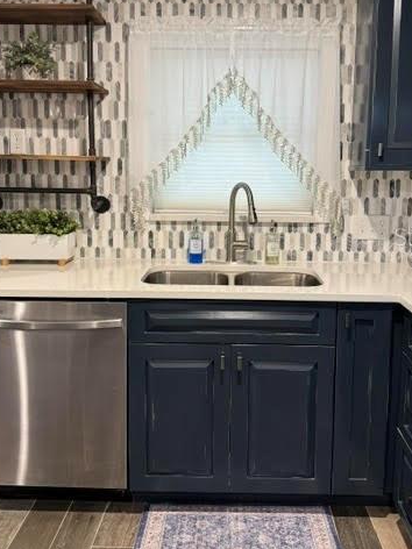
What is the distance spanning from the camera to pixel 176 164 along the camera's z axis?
2739 mm

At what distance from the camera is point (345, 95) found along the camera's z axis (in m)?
2.65

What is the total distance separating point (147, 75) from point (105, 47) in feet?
0.83

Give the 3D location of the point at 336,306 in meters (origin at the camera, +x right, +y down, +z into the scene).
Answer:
(0.52, 0.13, 2.20)

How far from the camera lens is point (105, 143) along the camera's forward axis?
9.07ft

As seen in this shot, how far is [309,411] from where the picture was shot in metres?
2.30

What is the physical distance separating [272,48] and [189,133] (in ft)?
1.89

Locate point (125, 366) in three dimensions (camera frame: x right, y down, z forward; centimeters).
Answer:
(-33, 37, 228)

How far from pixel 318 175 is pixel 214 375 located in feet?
3.66

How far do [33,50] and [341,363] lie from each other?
1.97 metres

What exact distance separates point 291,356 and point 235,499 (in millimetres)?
687

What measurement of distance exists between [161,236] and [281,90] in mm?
939

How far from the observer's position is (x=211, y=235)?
2.81 m

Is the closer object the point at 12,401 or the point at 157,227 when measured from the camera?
the point at 12,401

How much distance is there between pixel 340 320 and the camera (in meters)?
2.21

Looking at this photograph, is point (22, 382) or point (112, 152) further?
point (112, 152)

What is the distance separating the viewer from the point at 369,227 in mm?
2767

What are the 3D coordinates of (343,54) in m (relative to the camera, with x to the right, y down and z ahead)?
(0.67, -1.07, 2.62)

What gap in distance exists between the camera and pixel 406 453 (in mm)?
2119

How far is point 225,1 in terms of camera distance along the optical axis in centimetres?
260

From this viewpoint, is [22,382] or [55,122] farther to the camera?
[55,122]
